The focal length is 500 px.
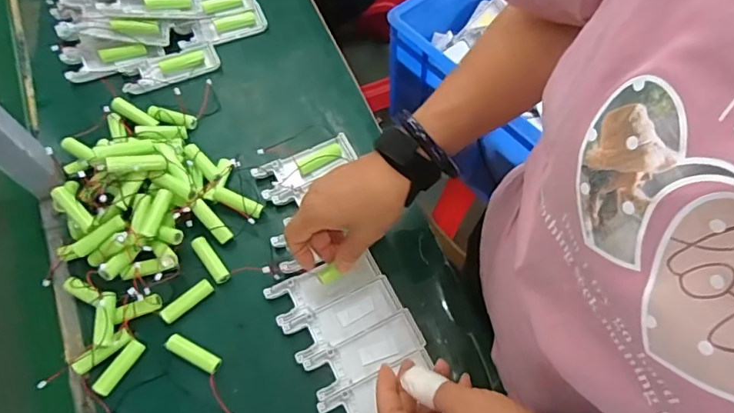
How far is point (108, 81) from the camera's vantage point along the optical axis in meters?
0.606

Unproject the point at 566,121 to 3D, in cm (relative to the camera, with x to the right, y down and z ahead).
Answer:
(9.7, -4.1, 23.6)

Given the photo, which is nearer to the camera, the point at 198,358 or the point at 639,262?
the point at 639,262

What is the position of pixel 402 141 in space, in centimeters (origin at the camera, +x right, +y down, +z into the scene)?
(2.7, -4.9, 37.6)

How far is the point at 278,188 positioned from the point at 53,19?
37.3 centimetres

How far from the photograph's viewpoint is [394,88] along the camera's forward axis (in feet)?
2.788

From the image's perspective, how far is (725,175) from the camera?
0.532 ft

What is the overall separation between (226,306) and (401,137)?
0.240 metres

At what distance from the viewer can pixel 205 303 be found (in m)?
0.483

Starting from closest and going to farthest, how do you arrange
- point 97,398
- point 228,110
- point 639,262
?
point 639,262
point 97,398
point 228,110

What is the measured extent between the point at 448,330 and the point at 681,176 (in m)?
0.318

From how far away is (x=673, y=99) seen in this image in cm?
17.6

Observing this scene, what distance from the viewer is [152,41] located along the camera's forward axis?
2.042 ft

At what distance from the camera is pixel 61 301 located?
0.495 metres

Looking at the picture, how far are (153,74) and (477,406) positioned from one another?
518 mm

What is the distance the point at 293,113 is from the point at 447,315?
293mm

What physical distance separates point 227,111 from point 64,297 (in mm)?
250

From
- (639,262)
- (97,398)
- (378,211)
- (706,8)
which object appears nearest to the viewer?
(706,8)

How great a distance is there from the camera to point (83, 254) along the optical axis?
0.485 m

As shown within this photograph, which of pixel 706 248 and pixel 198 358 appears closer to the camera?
pixel 706 248

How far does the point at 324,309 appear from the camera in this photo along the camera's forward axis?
47.2 centimetres

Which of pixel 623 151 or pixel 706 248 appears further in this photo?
pixel 623 151

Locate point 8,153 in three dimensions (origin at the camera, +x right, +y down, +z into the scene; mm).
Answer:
(-318, -46, 485)
